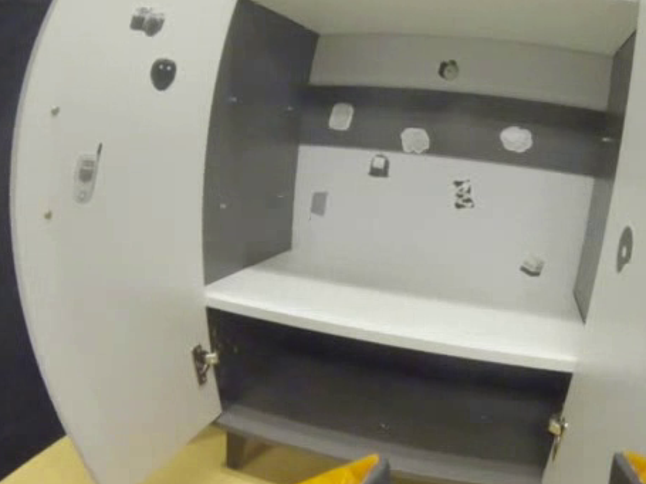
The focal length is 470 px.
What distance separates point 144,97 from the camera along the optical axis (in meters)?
0.420

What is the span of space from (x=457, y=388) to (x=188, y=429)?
452 mm

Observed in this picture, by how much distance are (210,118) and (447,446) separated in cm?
59.0

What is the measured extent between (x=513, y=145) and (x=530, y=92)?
4.09 inches

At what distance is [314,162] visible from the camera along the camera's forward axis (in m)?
0.809

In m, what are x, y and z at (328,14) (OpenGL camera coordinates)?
(-0.025, 0.383, -0.613)

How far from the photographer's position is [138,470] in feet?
1.551

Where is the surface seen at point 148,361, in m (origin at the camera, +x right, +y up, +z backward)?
(-0.220, -0.147, -0.502)

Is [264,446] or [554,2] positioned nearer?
[554,2]

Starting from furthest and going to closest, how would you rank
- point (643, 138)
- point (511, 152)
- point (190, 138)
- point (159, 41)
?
1. point (511, 152)
2. point (190, 138)
3. point (159, 41)
4. point (643, 138)

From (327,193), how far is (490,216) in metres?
0.289

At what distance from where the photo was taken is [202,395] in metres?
0.614

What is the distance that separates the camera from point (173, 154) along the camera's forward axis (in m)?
0.495

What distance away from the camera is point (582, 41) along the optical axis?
534mm

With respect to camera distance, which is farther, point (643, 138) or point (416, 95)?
point (416, 95)

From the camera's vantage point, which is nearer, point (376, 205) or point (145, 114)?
point (145, 114)

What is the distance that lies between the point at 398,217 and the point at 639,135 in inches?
18.98

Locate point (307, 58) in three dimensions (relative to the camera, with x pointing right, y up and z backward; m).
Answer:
(-0.052, 0.355, -0.739)

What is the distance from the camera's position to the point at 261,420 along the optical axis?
63.5cm

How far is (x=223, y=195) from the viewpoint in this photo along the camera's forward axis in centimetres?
61.6

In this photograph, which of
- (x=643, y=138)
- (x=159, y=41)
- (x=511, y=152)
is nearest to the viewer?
(x=643, y=138)

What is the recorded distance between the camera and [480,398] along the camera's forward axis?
67.7 centimetres

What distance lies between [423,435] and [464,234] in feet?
1.212
